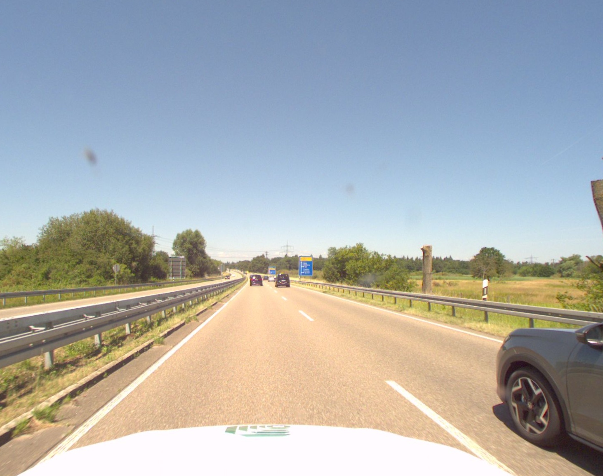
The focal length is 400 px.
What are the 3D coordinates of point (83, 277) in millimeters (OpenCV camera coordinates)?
(-20977, 3646, 35760)

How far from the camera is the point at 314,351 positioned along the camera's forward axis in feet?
26.1

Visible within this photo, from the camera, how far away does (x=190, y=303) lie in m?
19.5

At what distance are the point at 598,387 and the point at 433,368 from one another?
3588mm

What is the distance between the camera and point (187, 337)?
31.9 feet

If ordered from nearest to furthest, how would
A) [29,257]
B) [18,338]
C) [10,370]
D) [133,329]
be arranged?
[18,338]
[10,370]
[133,329]
[29,257]

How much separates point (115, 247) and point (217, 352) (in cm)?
4579

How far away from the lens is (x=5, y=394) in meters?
4.45

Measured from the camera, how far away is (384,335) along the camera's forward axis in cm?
1017

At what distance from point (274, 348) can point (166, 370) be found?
2626mm

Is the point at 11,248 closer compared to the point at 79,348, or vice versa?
the point at 79,348

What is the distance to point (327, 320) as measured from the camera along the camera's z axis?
1380 centimetres

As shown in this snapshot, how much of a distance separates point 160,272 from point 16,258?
27.3 meters

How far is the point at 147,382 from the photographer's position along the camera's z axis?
17.7ft

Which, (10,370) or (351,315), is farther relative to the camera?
(351,315)

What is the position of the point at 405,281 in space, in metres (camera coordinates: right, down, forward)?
(9.65, 4.28, 40.04)

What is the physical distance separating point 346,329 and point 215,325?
4.05 meters

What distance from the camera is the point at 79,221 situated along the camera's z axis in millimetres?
47886

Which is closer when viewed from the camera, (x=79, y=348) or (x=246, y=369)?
(x=246, y=369)

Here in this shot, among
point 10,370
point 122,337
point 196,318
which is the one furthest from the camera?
point 196,318

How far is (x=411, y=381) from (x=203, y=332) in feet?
21.2

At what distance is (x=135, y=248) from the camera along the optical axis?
174ft

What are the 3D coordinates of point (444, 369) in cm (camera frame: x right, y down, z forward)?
(224, 210, 661)
